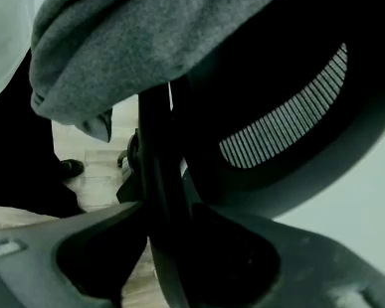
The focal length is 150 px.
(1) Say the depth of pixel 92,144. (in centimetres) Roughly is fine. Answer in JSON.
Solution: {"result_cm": 108}
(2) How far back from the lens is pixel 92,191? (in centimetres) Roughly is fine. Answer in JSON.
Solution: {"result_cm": 96}
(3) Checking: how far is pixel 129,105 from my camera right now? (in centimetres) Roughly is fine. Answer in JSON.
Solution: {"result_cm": 140}
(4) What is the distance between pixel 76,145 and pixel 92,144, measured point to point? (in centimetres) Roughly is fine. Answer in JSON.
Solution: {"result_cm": 13}
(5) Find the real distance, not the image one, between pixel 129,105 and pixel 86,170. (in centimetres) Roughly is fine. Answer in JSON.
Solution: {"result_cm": 78}
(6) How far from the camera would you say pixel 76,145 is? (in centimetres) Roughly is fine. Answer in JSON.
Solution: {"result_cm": 100}
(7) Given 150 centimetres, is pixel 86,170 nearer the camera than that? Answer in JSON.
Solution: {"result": true}
